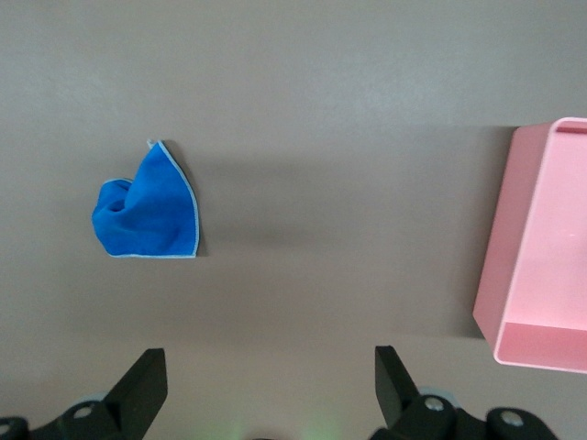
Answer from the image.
depth at the spot at (489, 108) ... 49 centimeters
the spot at (371, 257) depth ... 56 centimeters
estimated depth of the spot at (570, 337) ... 54 centimeters
lens-to-spot at (271, 201) distance ... 55 centimeters
lens-to-spot at (462, 272) distance ... 56 centimeters
distance from the spot at (371, 257) to the spot at (462, 272) ... 15 centimeters
